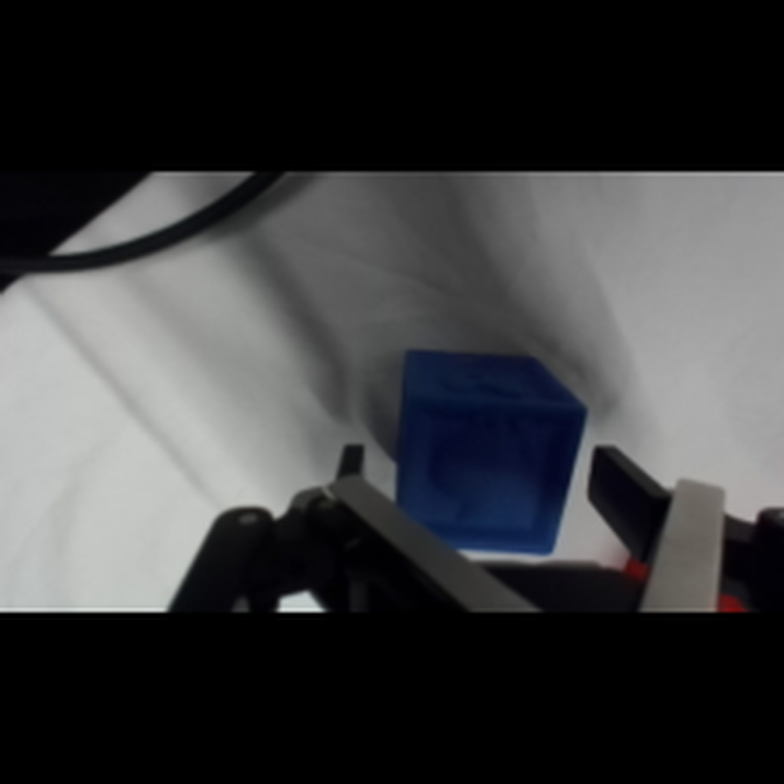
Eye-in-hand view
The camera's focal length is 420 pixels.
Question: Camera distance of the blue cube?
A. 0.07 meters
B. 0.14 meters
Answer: B

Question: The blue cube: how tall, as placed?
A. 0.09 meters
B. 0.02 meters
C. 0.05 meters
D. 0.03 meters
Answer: C

